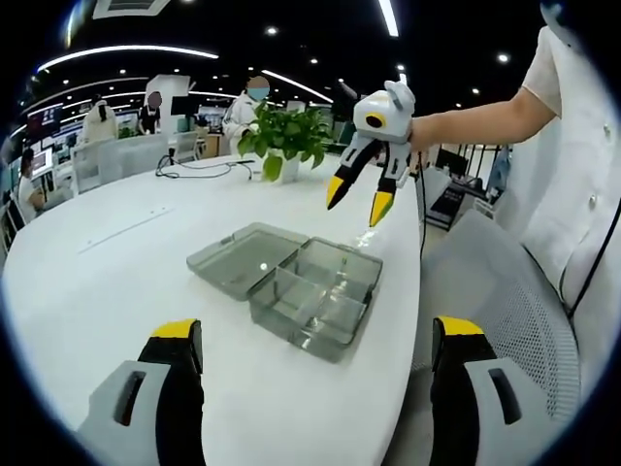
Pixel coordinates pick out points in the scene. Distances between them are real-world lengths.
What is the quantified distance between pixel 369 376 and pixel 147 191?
768mm

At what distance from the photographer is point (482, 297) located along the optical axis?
0.194 meters

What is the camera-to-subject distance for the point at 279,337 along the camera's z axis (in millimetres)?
203

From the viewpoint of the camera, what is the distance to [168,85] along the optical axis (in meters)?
2.828

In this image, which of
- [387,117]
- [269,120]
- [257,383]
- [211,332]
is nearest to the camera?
[257,383]

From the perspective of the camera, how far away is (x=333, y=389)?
0.154 m

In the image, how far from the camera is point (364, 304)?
19.6cm

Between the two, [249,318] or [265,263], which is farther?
[265,263]

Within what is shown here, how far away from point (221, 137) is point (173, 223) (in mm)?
4576

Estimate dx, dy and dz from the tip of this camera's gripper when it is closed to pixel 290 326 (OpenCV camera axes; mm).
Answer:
(-27, 32, 64)

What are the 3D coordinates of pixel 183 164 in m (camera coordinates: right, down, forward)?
(-0.712, -0.365, 0.899)

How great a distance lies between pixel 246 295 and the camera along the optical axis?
0.202m

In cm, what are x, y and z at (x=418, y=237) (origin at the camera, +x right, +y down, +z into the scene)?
(27.8, 1.4, 50.1)

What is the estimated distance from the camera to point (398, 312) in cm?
25.9

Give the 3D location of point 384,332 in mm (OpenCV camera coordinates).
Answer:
(87, 126, 225)

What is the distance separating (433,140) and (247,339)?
0.390 meters

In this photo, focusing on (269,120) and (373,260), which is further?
(269,120)

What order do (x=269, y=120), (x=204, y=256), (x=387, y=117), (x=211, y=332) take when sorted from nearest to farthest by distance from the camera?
(x=211, y=332) < (x=387, y=117) < (x=204, y=256) < (x=269, y=120)

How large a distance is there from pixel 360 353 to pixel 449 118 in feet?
1.267

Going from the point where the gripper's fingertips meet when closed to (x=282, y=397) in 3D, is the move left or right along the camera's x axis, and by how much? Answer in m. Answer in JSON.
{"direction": "left", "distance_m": 0.033}

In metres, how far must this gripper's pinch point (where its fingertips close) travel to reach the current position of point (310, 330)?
0.064

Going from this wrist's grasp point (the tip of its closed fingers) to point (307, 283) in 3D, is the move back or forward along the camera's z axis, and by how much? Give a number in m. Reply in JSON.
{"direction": "forward", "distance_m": 0.109}

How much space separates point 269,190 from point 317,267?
1.309 ft

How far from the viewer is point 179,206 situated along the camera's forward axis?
1.483 ft

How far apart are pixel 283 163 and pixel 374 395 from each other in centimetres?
69.8

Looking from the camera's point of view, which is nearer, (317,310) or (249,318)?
(249,318)

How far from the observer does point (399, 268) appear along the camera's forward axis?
14.16 inches
